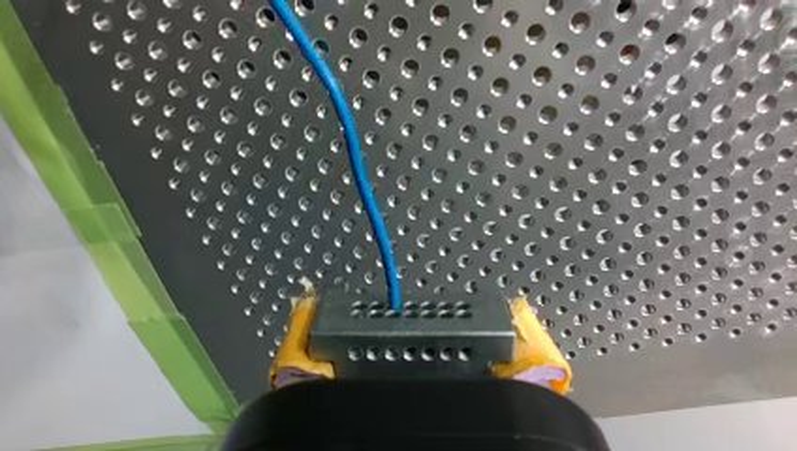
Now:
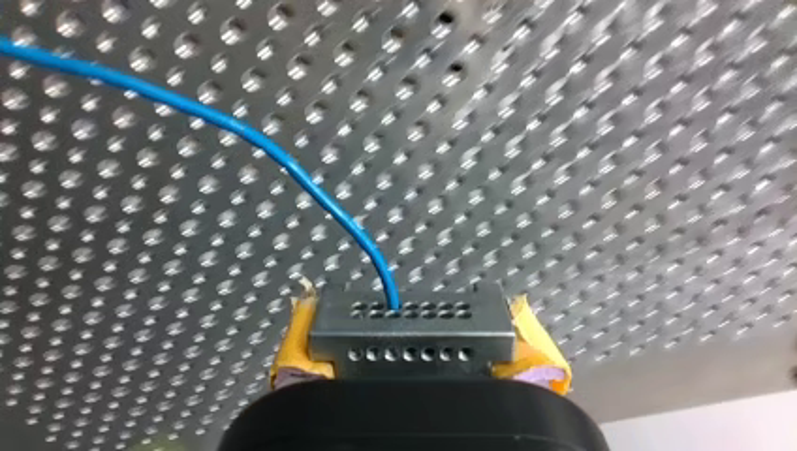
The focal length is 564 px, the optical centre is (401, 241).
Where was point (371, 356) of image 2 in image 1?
moved
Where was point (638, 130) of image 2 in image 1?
out of view
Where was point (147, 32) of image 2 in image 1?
out of view
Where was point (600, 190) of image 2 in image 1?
out of view
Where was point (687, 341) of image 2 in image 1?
out of view
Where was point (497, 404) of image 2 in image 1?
on the gripper
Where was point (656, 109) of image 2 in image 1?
out of view
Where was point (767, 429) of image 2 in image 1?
out of view
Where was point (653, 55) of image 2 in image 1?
out of view
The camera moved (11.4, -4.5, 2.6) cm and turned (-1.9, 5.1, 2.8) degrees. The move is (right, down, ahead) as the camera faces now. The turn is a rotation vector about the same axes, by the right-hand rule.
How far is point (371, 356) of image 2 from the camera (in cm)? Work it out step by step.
Same point in image 1: it moved, so can't triangulate
Depth by eye ≈ 11.4 cm
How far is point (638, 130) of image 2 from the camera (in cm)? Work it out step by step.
Same point in image 1: out of view, so can't triangulate
Depth by eye ≈ 25.3 cm
